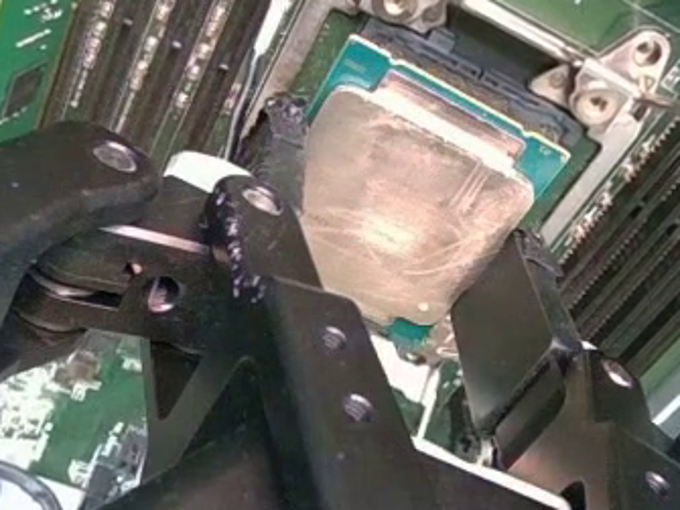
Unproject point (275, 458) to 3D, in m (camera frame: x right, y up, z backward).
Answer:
(-0.006, -0.019, -0.075)

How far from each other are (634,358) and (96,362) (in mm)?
142

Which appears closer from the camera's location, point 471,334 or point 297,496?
point 297,496

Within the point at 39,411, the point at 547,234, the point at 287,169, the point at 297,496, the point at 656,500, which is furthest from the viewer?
the point at 39,411

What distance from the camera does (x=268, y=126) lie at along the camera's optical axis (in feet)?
0.45

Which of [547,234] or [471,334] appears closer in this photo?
[471,334]

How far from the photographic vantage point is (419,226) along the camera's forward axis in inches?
5.76

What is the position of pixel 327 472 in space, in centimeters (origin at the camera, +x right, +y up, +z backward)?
(-0.1, -1.8, -6.8)

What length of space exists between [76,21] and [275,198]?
71 mm

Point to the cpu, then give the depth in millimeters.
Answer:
(411, 181), 141 millimeters

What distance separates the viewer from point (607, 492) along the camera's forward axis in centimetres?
8.9

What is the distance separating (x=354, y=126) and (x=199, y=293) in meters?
0.04

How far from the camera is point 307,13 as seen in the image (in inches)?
6.22

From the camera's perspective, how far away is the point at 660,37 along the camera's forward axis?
15.9 centimetres

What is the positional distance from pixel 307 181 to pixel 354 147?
11 mm

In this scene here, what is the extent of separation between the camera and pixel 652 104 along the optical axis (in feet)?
0.53

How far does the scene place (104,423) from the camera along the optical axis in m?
0.23

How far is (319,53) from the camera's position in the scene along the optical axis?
163 millimetres
